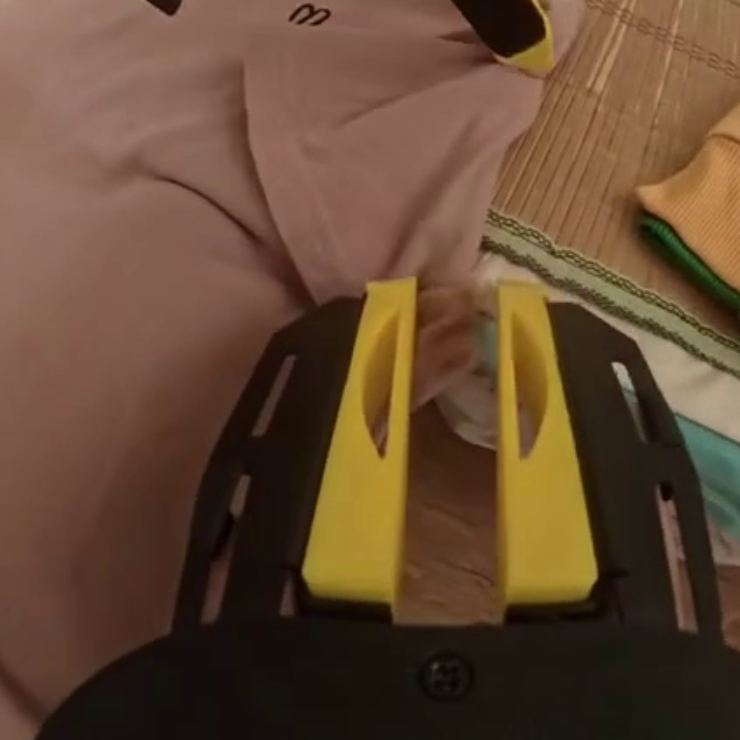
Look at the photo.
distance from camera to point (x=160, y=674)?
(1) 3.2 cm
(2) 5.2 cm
(2) 5.2 cm
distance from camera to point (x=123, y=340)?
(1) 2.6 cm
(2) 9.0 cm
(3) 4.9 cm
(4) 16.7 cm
(4) 16.7 cm
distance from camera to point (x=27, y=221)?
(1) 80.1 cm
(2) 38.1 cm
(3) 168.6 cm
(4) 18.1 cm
(4) 18.1 cm
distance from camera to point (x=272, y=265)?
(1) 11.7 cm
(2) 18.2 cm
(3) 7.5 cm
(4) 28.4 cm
(2) 18.2 cm
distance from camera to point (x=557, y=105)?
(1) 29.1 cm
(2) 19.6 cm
(2) 19.6 cm
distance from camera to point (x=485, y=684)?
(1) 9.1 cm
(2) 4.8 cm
(2) 4.8 cm
